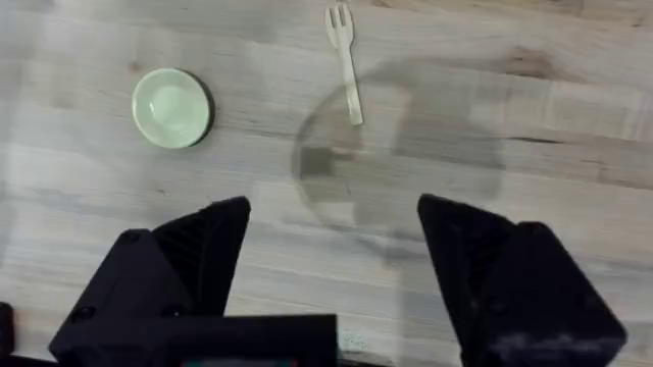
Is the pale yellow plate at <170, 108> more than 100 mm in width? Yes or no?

No

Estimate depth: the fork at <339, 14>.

353 mm

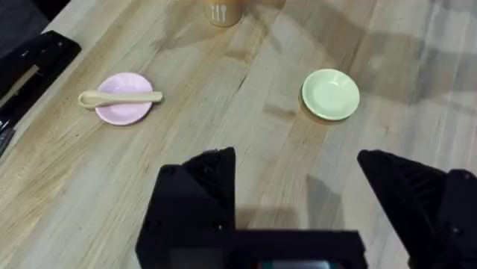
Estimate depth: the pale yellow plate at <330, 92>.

385 mm

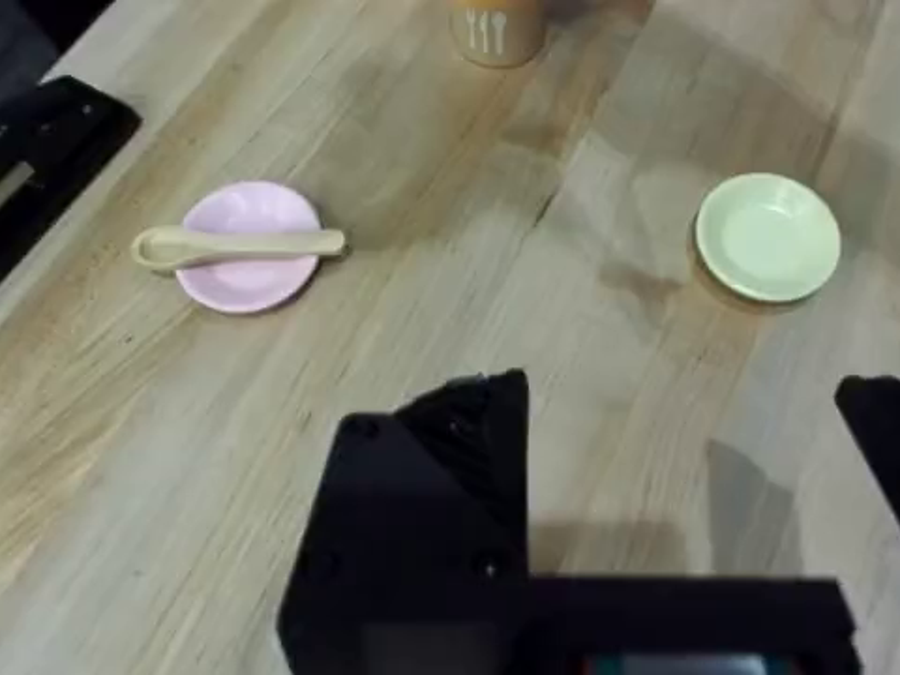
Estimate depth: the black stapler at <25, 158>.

360 mm

